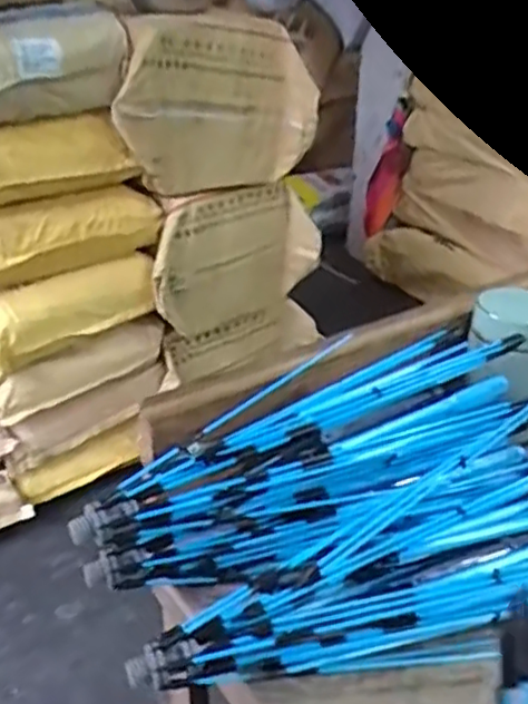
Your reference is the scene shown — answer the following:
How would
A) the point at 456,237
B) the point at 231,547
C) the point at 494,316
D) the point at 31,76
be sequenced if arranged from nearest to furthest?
the point at 231,547 < the point at 494,316 < the point at 31,76 < the point at 456,237

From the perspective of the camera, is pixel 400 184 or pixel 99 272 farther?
pixel 400 184

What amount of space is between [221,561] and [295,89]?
1178mm

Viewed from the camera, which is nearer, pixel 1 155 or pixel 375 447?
pixel 375 447

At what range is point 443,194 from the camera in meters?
2.051

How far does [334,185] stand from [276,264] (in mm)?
1158

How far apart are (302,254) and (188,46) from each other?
49.8 cm

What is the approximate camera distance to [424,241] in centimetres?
219.5

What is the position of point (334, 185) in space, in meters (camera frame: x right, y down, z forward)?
(0.264, -0.622, 2.706)

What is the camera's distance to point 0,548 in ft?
4.592

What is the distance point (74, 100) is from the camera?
1270 mm

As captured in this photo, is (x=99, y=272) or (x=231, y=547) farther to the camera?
(x=99, y=272)

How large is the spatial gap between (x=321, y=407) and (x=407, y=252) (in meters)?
1.808

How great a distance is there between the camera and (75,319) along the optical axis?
1391 millimetres

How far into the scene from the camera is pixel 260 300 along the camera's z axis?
1666 mm

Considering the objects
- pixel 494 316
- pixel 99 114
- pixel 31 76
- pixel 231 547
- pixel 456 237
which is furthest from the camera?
pixel 456 237

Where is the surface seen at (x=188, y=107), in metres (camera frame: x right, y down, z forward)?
(-0.138, -0.449, 1.321)

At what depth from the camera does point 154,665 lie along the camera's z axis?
36.6 centimetres

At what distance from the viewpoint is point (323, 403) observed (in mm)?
461

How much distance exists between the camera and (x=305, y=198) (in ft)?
8.793

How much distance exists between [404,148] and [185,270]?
1.069 meters

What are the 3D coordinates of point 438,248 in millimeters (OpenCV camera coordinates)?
(514, -304, 2147)

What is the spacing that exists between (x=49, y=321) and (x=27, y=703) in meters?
0.663
